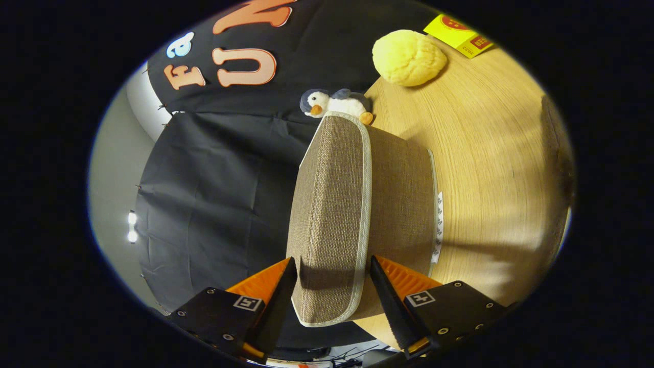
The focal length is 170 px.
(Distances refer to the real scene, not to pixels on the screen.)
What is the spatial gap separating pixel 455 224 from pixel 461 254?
0.154ft

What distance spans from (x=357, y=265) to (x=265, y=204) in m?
0.802

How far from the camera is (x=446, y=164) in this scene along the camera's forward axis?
0.657 feet

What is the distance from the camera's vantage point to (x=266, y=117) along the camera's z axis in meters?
0.836

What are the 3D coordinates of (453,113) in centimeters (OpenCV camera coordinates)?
(18.9, -13.8, 18.2)

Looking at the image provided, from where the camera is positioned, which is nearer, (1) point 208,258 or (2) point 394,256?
(2) point 394,256

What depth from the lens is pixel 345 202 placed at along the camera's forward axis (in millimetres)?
147

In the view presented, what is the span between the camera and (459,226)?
0.535 feet

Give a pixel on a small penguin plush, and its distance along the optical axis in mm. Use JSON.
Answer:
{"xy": [334, 104], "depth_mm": 407}

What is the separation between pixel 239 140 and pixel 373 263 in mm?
1027

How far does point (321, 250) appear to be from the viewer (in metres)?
0.128

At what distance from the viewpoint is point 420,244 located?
17.7cm

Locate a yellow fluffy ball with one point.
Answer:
(409,58)

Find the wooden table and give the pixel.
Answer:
(490, 153)

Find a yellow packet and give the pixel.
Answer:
(460, 35)

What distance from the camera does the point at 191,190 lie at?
2.484 ft

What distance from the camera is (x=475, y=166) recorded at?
15.2 centimetres

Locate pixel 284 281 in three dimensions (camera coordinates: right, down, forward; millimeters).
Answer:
(-35, 78, 105)

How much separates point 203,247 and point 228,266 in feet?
0.644

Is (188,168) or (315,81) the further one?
(188,168)

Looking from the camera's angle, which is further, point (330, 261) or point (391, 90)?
point (391, 90)

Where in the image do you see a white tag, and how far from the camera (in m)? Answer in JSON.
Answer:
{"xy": [439, 225], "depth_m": 0.194}

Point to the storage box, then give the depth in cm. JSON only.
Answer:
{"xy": [401, 199], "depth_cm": 17.8}
